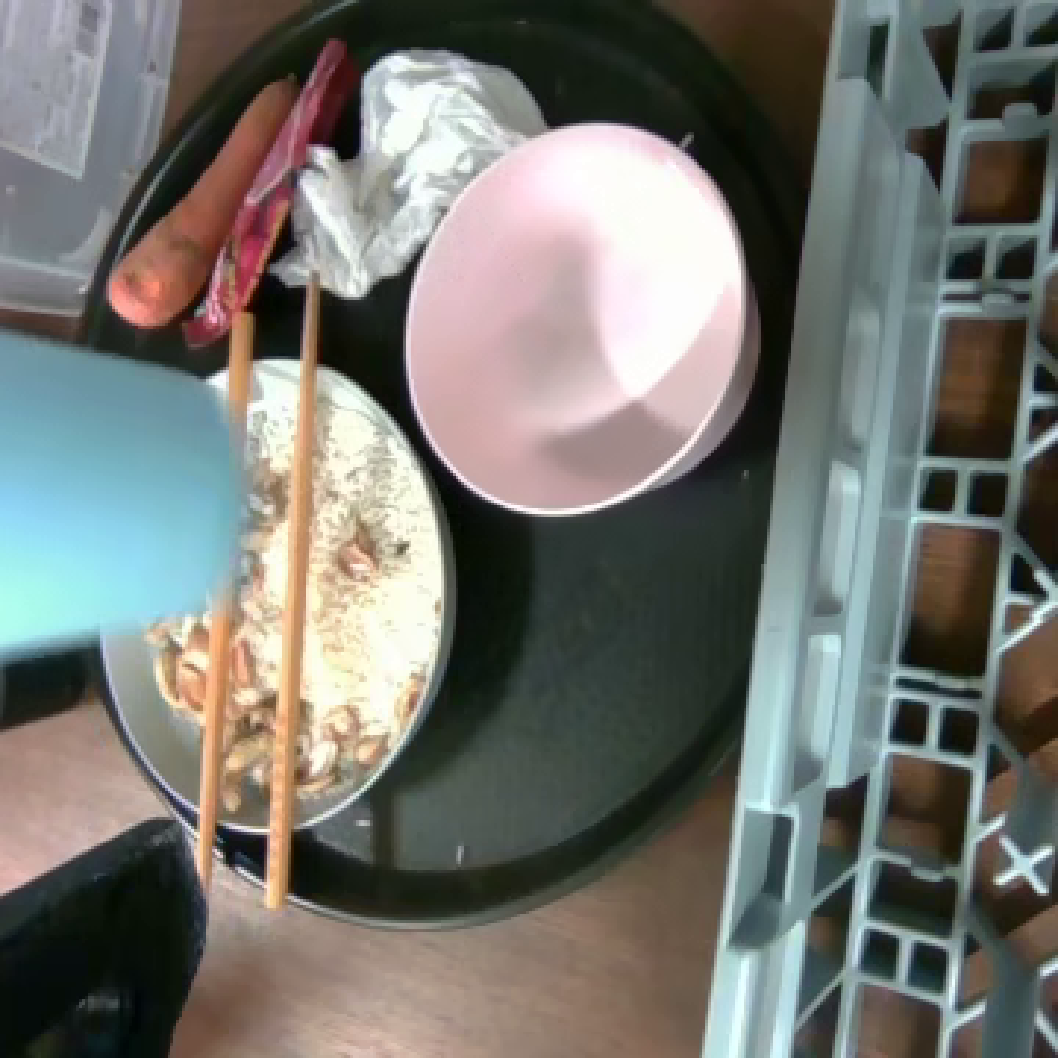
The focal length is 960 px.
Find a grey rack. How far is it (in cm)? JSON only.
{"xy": [909, 268], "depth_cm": 24.4}
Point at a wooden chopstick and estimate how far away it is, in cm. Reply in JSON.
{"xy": [245, 318], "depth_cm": 37.9}
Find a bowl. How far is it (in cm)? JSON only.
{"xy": [583, 307], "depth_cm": 33.7}
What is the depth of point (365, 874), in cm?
36.8
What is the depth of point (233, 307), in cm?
38.6
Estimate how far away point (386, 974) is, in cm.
36.4
